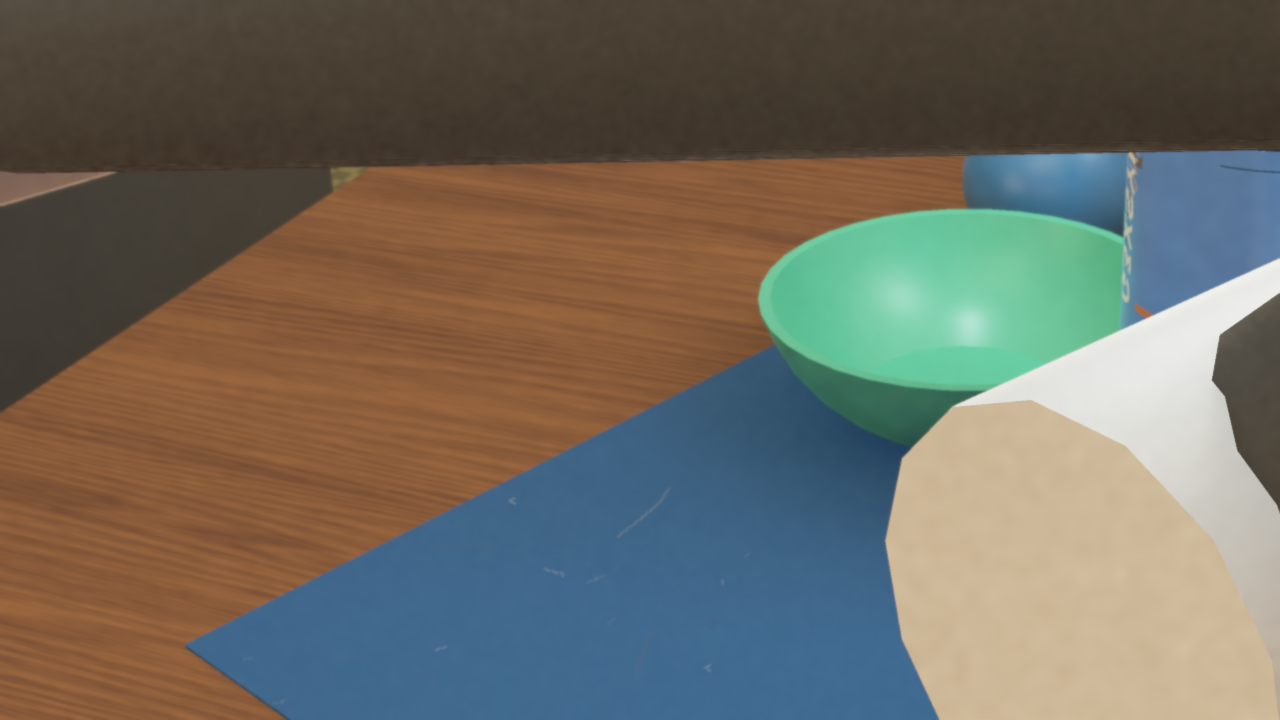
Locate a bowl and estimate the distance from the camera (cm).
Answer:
(937, 309), 58.8 cm

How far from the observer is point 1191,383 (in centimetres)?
24.2

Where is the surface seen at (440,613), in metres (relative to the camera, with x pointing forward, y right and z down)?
(0.489, -0.046, 0.058)

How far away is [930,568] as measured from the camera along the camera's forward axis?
26.7cm

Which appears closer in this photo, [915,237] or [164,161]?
[164,161]

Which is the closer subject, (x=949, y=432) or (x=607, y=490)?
(x=949, y=432)

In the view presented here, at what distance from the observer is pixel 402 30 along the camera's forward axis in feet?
0.851

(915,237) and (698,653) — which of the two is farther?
(915,237)

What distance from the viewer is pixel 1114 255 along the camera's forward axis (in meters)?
0.567

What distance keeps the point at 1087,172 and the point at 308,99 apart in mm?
358

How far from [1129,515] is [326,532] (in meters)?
0.322

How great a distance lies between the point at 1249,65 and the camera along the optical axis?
0.190 meters

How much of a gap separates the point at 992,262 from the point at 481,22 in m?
0.359

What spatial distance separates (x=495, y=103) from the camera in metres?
0.257

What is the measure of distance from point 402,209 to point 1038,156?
0.725ft

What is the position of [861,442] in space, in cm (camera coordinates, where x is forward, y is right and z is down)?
(54.7, 5.7, 2.1)

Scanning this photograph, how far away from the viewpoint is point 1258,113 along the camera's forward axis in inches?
7.73

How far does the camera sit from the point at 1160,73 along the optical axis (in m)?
0.196
